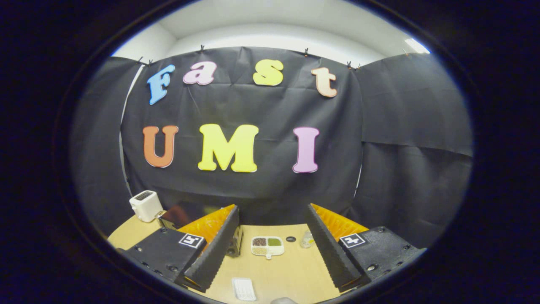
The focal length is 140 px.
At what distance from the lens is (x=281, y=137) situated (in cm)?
77.7

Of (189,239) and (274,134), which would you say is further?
(274,134)

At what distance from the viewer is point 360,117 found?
0.801 meters

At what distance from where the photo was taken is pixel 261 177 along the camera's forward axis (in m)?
0.772

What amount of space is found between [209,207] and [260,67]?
3.377 ft

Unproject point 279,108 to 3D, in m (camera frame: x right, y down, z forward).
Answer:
(0.031, -0.308, 0.765)

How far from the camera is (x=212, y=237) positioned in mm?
77

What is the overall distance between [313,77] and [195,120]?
83.1 cm

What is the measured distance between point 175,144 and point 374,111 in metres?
1.313

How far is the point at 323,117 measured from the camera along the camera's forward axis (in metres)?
0.775

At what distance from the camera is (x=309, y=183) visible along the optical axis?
809 millimetres

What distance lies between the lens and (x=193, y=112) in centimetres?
68.6

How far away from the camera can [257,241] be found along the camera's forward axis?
1.789ft

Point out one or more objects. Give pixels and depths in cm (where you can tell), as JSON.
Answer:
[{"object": "toaster oven", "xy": [177, 215], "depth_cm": 43.6}, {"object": "small clear bottle", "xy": [307, 240]}, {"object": "small dark round disc", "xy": [290, 239], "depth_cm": 57.6}, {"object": "white divided tray", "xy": [267, 246], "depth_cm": 50.1}, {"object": "pale wooden table", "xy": [295, 274]}, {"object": "white boxy toaster", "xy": [145, 205]}]

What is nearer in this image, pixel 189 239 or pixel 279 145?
pixel 189 239

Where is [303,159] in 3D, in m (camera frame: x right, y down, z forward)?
(0.174, 0.035, 0.784)

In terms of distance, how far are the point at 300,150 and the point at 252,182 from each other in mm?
345
